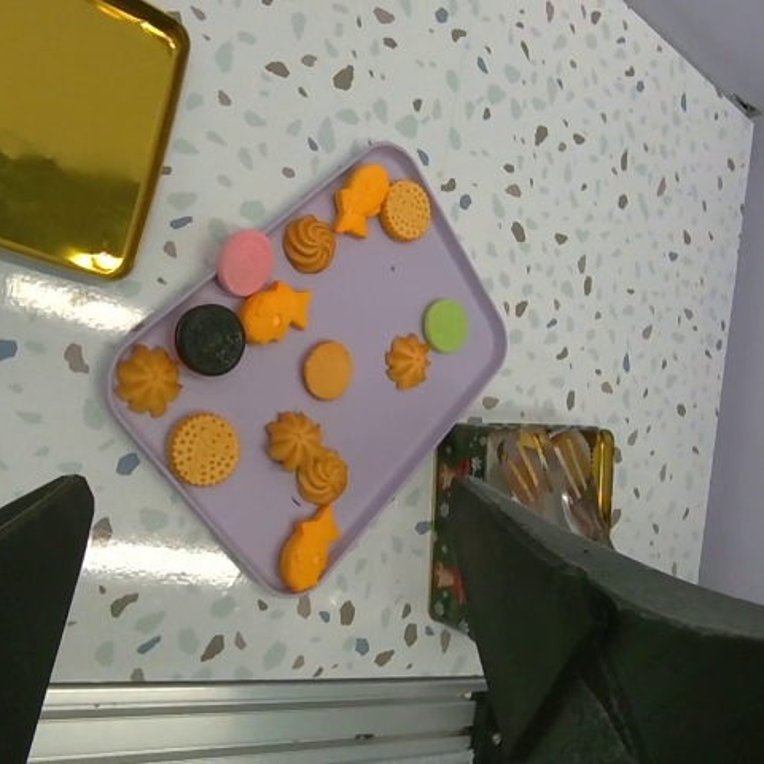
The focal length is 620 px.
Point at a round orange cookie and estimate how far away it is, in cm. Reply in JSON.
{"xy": [204, 438], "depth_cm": 39.9}
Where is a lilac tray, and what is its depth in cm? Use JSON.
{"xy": [371, 298], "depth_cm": 48.0}
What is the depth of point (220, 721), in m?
0.418
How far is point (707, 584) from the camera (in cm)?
75.2
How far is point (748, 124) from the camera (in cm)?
80.0
